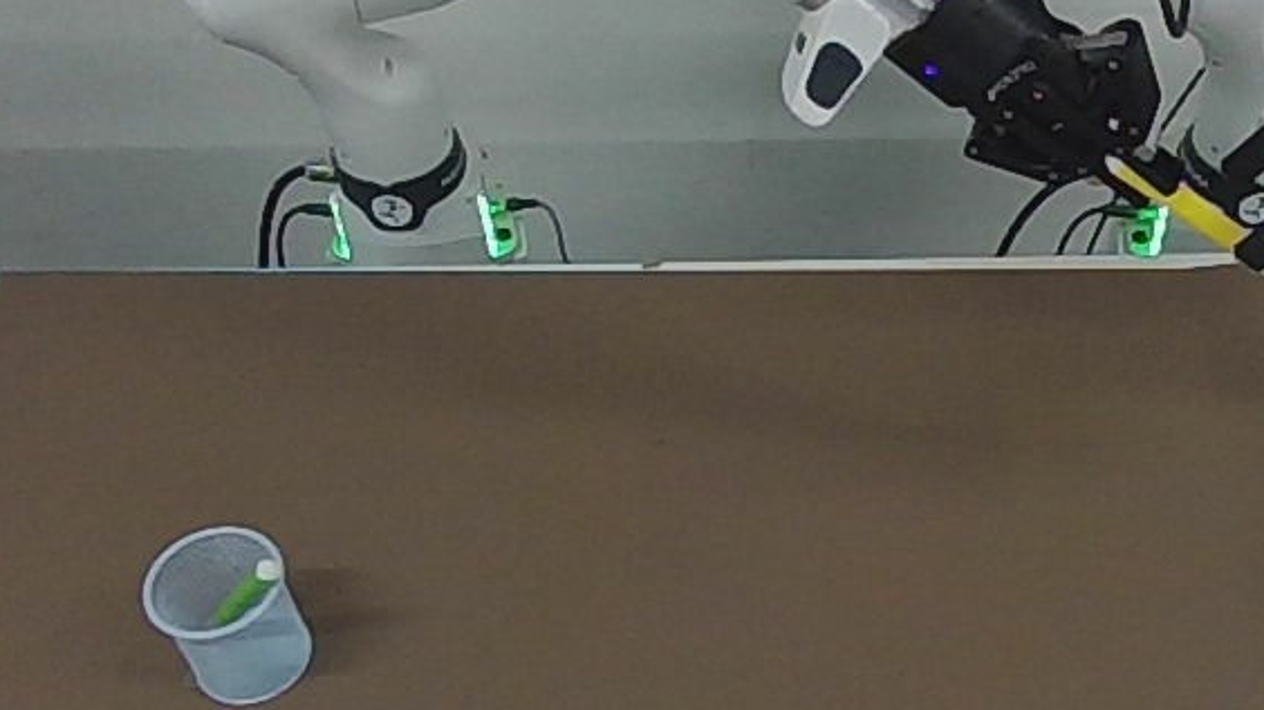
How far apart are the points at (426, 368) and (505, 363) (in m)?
0.066
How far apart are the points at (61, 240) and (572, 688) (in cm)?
146.0
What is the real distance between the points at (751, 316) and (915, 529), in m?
0.265
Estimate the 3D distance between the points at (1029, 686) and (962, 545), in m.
0.133
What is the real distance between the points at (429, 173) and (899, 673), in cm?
66.5
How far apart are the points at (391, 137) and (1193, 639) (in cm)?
81.8
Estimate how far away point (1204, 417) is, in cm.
114.9
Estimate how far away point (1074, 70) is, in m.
0.705
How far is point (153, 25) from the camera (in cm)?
171.4
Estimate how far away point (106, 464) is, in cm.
110.2
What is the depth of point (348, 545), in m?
1.060
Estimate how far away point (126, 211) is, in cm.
194.8
